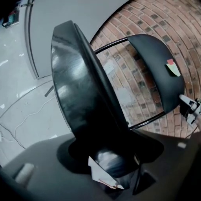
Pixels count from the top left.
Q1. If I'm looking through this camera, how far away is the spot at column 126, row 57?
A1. Depth: 338 mm.

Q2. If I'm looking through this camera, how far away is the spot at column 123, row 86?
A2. Depth: 455 mm.

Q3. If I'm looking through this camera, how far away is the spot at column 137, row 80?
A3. Depth: 350 mm.

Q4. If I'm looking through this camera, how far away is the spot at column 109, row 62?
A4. Depth: 452 mm.

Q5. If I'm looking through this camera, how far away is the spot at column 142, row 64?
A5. Depth: 284 mm.

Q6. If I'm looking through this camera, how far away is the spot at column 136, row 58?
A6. Depth: 296 mm.

